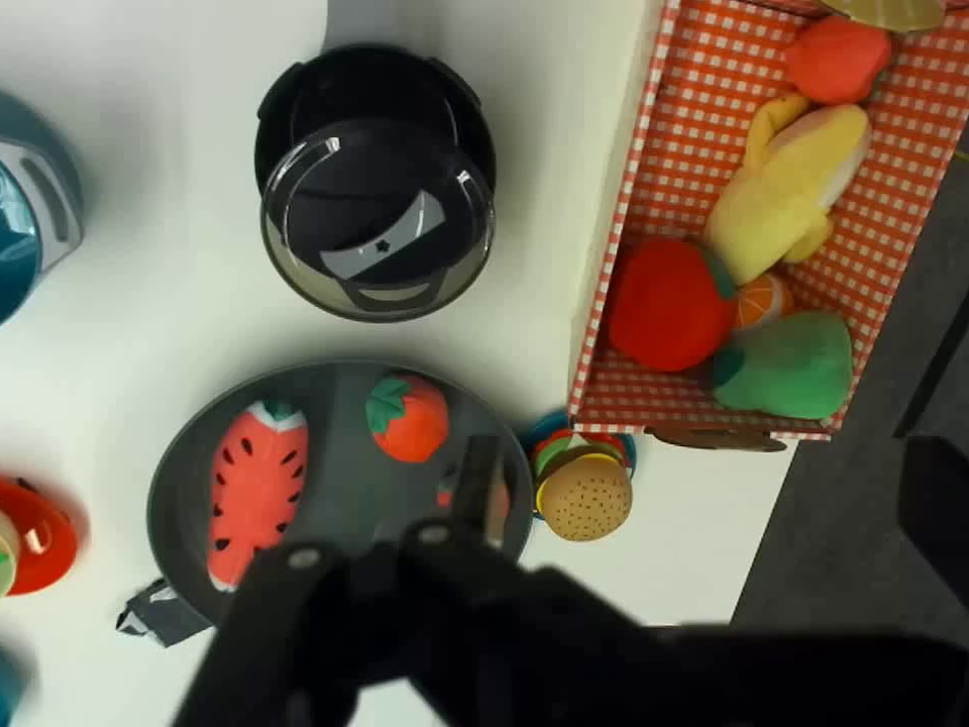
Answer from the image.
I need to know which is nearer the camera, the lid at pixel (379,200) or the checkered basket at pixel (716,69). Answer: the lid
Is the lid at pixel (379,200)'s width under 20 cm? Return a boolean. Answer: true
